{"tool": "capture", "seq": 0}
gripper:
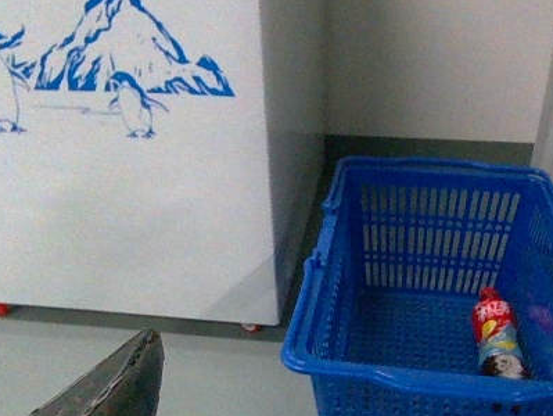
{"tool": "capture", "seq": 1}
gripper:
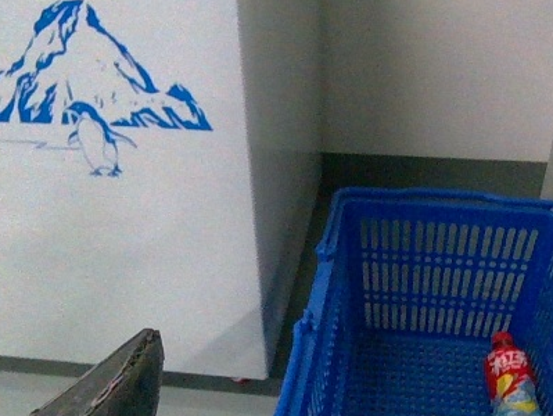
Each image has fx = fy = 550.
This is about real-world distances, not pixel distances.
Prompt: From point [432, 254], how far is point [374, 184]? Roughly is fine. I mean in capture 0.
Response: 16 cm.

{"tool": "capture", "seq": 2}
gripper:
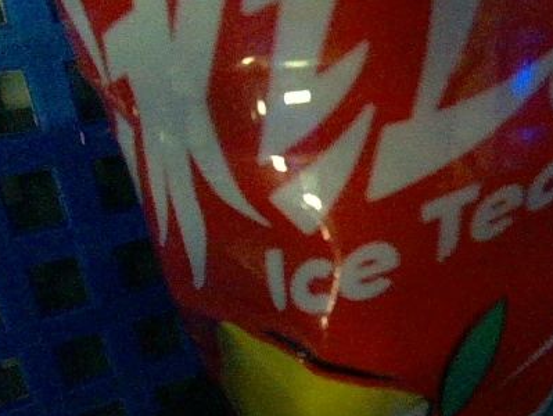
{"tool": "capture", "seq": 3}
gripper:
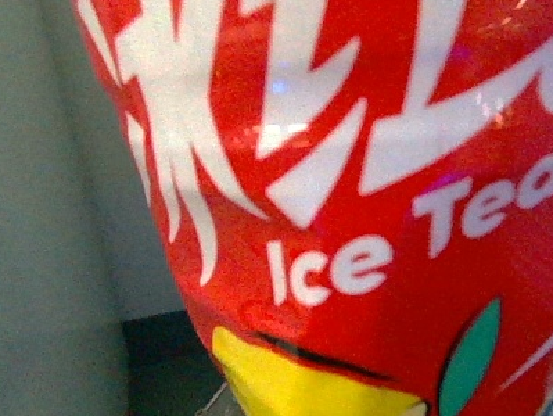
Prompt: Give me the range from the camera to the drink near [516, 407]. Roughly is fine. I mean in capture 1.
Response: 65 cm.

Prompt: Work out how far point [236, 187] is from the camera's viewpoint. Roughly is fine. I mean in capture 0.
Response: 71 cm.

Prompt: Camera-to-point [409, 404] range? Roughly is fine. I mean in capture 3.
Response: 6 cm.

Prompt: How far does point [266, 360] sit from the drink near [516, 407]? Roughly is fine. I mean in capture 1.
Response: 32 cm.

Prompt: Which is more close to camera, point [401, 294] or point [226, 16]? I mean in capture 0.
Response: Point [226, 16].

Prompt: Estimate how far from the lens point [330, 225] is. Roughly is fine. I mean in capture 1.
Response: 70 cm.

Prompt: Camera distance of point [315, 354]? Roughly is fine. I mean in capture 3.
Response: 6 cm.

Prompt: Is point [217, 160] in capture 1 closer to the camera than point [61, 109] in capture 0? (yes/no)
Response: Yes.

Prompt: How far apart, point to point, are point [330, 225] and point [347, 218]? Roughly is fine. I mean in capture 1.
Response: 6 cm.

